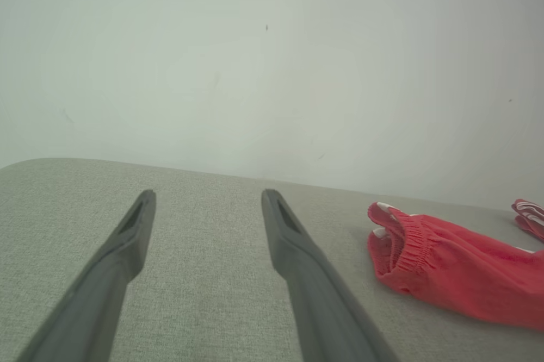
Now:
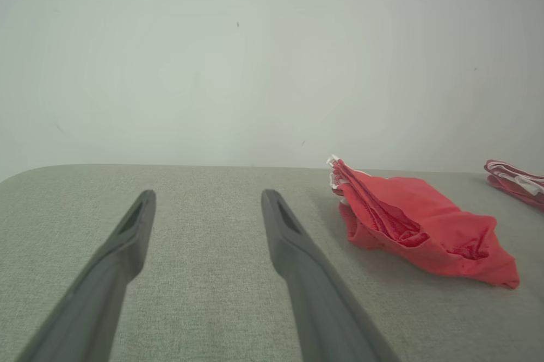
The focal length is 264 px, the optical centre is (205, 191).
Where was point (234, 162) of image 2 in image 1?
[246, 171]
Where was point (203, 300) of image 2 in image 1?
[210, 342]
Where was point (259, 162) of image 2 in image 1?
[272, 173]
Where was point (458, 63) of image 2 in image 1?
[493, 92]
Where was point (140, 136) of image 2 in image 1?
[150, 134]
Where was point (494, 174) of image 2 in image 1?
[523, 215]
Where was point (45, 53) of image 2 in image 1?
[60, 36]
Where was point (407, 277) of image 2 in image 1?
[439, 332]
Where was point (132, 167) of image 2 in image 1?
[140, 169]
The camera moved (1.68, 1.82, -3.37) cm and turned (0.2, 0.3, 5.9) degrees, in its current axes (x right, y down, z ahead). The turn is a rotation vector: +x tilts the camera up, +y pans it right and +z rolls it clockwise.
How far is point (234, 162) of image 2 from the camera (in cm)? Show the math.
In image 1: (246, 171)
Lens distortion: small
Without the rotation = (246, 171) rotated by (-0.2, -0.3, -5.9) degrees = (242, 168)
Parallax in x = 242 − 234 = 8 px, too small to triangulate
Depth ≈ 67.1 cm
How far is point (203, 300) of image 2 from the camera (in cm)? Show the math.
In image 1: (210, 342)
Lens distortion: small
Without the rotation = (210, 342) rotated by (-0.2, -0.3, -5.9) degrees = (224, 342)
Parallax in y = 342 − 300 = 42 px
Pixels from centre = 342 − 191 = 151 px
Depth = (focal length × move down − pixels from centre × move ahead) ÷ parallax = (264 × 1.82 − 151 × (-3.37)) ÷ 42 = (480.48 − (-508.87)) ÷ 42 = 989.35 ÷ 42 = 23.6 cm
